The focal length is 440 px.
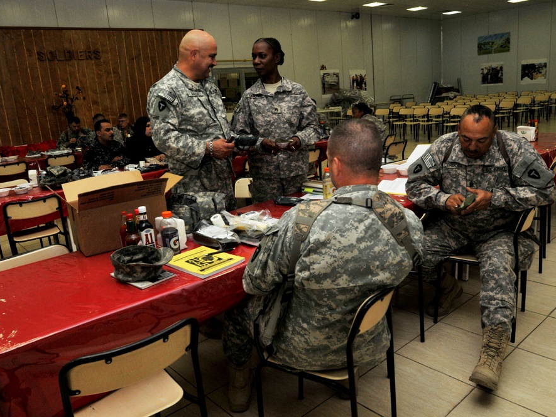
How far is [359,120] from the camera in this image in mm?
1617

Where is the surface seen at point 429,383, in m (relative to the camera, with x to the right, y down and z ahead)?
(0.77, 0.89, 2.28)

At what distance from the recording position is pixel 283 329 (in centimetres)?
174

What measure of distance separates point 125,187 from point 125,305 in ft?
2.20

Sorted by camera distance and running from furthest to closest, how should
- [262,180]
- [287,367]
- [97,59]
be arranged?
[97,59] → [262,180] → [287,367]

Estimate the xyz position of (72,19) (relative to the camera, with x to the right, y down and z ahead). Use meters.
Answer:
(-4.12, -3.79, 8.84)

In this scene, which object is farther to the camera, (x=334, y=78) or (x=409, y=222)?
(x=334, y=78)

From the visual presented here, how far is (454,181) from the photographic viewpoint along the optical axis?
286 centimetres

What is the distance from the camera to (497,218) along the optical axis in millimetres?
2733

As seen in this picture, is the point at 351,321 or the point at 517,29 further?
the point at 517,29

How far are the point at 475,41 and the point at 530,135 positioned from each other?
15400 mm

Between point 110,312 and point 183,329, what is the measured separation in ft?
0.98

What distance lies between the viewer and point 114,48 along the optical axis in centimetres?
943

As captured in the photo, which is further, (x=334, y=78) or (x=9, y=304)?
(x=334, y=78)

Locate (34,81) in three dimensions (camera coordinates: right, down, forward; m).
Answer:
(-4.72, -2.45, 8.51)

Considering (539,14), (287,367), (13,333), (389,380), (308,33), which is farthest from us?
(539,14)

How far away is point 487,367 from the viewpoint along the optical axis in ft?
7.06

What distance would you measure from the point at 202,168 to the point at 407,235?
1.65 m

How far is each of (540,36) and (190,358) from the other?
734 inches

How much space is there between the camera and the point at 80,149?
7.48 m

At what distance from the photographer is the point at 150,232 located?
2.05m

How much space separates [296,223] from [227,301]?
23.3 inches

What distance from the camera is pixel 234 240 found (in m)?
2.14
